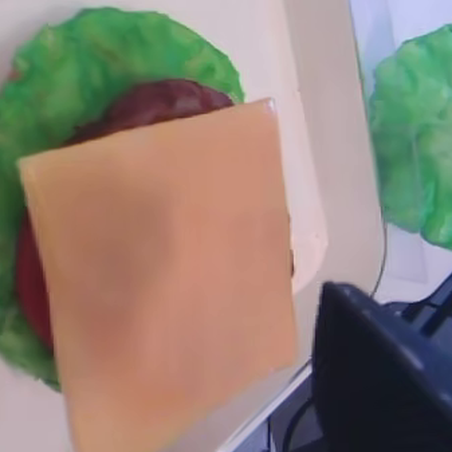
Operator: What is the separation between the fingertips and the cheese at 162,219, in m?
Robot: The gap is 0.046 meters.
